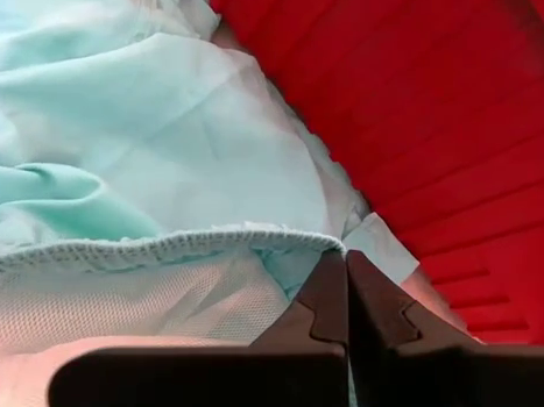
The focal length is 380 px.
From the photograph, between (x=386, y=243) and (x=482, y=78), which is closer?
(x=482, y=78)

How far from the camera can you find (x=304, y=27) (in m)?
0.281

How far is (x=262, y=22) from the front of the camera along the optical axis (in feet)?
0.994

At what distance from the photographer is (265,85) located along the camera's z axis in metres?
0.323

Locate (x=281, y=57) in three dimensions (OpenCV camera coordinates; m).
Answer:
(0.008, -0.120, 0.312)

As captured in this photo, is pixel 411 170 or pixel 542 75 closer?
pixel 542 75

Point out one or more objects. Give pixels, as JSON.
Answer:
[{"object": "teal waistband", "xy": [322, 242]}]

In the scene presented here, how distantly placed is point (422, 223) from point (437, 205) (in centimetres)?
2.9

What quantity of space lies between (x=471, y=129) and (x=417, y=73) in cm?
5.3

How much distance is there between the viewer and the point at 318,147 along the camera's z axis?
34.3 cm

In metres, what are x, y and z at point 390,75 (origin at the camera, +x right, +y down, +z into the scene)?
(0.084, -0.090, 0.260)

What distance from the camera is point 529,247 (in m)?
0.272

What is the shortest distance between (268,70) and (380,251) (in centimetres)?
19.0

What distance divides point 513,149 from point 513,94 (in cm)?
3.9

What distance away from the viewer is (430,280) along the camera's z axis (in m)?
0.369

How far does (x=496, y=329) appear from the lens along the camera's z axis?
34.3 cm

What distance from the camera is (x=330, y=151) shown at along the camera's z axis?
1.132ft

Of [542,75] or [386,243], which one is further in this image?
[386,243]
